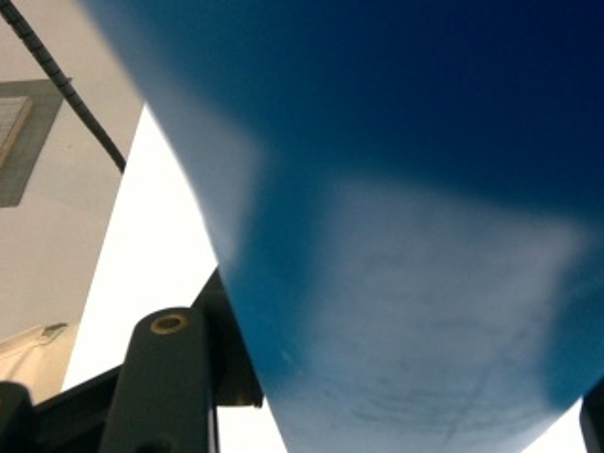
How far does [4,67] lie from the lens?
1831 mm

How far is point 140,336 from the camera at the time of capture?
0.242 feet

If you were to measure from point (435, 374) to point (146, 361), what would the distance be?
4.6 cm

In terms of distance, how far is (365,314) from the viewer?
5.6 centimetres

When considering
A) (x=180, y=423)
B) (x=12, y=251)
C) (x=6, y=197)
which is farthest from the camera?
(x=6, y=197)

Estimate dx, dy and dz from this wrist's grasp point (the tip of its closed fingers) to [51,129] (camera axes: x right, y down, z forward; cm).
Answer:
(-95.5, -37.3, 151.6)

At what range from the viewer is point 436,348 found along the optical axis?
0.188ft

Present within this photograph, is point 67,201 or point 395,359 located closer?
point 395,359

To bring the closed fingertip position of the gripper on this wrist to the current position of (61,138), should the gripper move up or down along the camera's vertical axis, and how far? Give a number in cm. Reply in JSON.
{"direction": "up", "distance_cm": 33.2}

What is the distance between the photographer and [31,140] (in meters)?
1.594

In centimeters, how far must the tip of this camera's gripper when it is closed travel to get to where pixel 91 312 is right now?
26.9

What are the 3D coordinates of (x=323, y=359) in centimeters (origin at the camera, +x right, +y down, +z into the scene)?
(0.4, 2.2, 6.7)

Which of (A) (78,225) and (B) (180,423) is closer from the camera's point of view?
(B) (180,423)

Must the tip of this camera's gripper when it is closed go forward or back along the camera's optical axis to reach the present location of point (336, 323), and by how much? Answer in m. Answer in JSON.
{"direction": "back", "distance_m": 0.051}

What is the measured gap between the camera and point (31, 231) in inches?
53.30

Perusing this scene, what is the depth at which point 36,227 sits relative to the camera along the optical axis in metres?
1.358

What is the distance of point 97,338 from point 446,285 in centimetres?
30.4

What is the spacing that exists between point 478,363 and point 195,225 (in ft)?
1.023

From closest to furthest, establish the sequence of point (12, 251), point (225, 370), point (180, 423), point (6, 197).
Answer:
point (180, 423)
point (225, 370)
point (12, 251)
point (6, 197)

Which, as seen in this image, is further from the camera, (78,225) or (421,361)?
(78,225)

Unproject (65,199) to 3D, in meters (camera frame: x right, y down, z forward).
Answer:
(-0.772, -0.090, 1.415)

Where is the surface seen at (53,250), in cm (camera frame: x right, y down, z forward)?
(-74.4, 7.1, 130.4)

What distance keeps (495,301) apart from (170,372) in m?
0.049

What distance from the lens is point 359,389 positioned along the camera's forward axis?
6.9 cm

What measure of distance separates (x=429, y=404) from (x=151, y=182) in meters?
0.360

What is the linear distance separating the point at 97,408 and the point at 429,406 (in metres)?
0.056

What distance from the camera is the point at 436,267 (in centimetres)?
4.8
